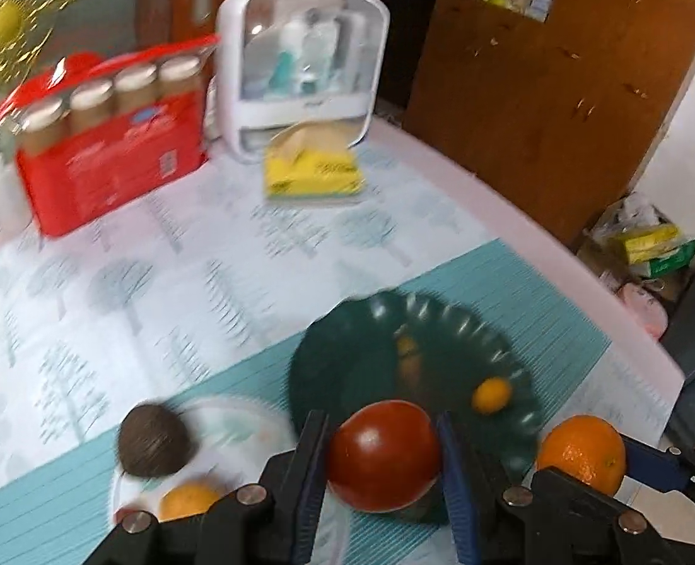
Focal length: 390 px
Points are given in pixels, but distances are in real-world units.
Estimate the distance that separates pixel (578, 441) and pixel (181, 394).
About 31.4 cm.

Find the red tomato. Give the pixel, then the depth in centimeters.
(385, 456), 9.7 cm

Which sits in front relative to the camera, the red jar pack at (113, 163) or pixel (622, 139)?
The red jar pack at (113, 163) is closer.

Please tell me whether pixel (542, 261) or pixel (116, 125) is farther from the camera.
I'd go with pixel (542, 261).

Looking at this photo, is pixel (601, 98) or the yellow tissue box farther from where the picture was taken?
I think pixel (601, 98).

